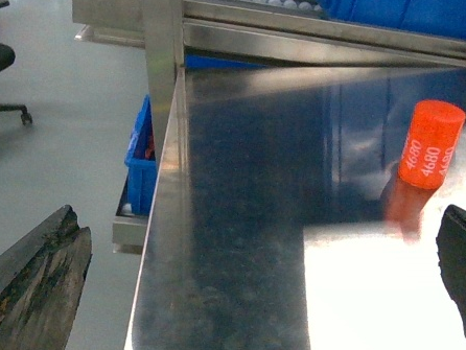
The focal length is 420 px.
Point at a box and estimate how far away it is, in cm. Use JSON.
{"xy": [142, 179], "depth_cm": 96.7}
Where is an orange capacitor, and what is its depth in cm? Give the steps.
Location: (437, 123)
Opposite edges: (416, 186), (444, 102)
Span in the image = sqrt((444 - 416)^2 + (186 - 102)^2) = 89 px
Real span: about 9.1 cm
Distance = focal length * real span / span in the image = 420 * 9.1 / 89 = 42.9 cm
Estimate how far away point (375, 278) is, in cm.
33.0
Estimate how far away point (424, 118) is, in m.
0.408
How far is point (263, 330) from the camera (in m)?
0.288
